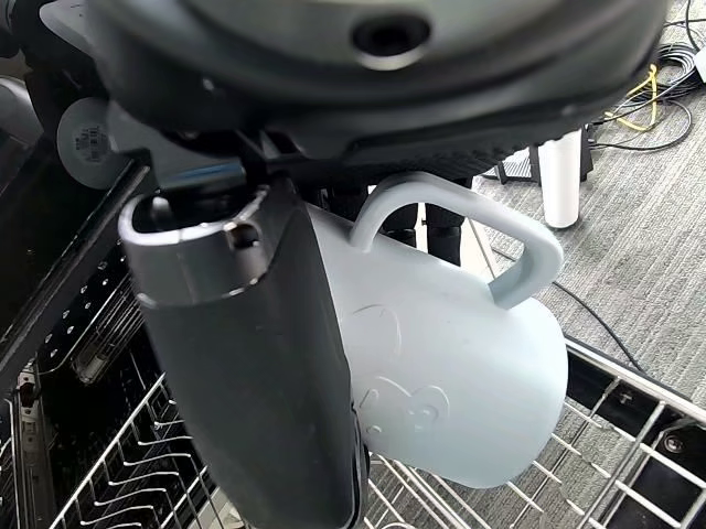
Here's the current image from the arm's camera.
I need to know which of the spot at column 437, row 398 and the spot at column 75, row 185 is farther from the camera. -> the spot at column 75, row 185
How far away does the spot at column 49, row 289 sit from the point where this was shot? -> approximately 19.2 cm
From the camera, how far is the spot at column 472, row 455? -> approximately 11.0 cm
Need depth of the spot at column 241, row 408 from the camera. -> approximately 6.5 cm
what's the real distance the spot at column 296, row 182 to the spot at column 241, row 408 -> approximately 4.7 cm
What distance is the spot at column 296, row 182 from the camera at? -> approximately 7.2 cm
